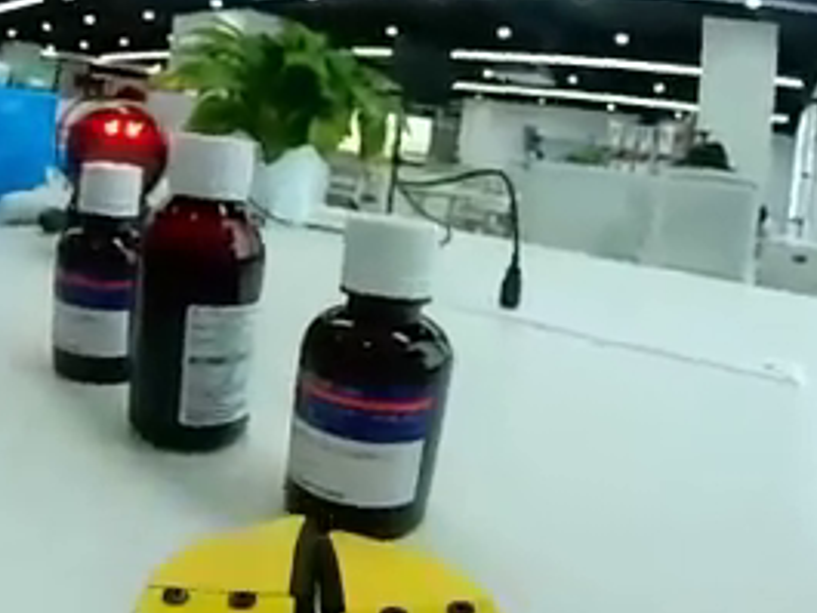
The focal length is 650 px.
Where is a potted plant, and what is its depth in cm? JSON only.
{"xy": [285, 87], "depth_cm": 93.9}
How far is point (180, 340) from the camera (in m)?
0.226
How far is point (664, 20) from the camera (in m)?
4.834
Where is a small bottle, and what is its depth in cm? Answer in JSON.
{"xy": [374, 380], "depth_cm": 17.7}
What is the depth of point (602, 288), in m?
0.710
